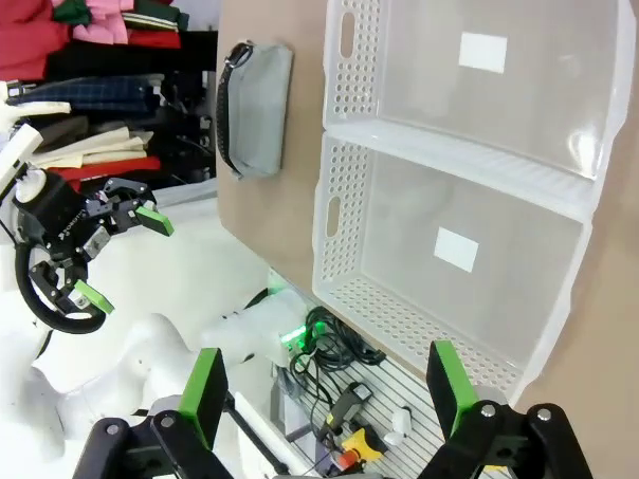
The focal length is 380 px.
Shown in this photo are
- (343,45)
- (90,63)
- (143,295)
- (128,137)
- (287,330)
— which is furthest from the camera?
(143,295)

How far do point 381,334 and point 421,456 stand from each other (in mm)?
468

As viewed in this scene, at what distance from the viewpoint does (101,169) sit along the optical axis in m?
1.499

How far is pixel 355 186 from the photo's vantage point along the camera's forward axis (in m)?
0.461

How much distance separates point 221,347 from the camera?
75.8 centimetres

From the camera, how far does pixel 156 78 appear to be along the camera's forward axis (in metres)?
1.459

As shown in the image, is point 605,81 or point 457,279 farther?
point 457,279

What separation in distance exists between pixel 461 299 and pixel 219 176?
589 mm

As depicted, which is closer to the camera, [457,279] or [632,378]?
[632,378]

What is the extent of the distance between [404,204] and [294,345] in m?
0.523

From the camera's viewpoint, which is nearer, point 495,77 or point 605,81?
point 605,81

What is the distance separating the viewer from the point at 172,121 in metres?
2.358

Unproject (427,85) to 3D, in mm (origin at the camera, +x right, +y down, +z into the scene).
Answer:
(114, -163, 372)

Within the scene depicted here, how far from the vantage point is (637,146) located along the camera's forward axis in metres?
0.226

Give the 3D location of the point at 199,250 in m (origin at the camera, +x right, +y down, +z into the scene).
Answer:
(-0.580, 0.050, 1.800)

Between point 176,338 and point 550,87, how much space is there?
769 mm

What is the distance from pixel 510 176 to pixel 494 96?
0.098 m

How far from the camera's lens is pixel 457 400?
0.098 m

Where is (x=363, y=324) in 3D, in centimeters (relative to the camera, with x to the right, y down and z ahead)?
(5.1, 9.8, 43.6)

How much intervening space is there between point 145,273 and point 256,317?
1.039m

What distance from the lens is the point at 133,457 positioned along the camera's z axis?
86mm

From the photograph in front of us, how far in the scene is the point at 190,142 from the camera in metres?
2.489

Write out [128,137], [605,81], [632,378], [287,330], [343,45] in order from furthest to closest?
[128,137] > [287,330] > [343,45] > [632,378] > [605,81]
